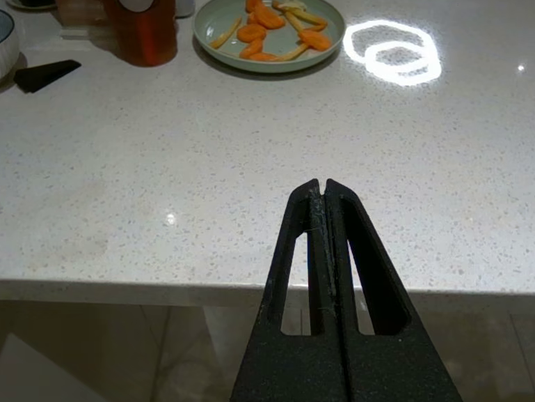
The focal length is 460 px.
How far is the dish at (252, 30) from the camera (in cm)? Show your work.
True size ≈ 19.9 cm
Edge pixels: (193, 30), (344, 30)
Apparent size = 344 − 193 = 151 px
Distance = focal length × true size ÷ apparent size = 460 × 19.9 ÷ 151 = 60.6 cm
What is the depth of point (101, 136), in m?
0.477
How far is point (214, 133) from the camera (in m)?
0.485
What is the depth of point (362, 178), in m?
0.451
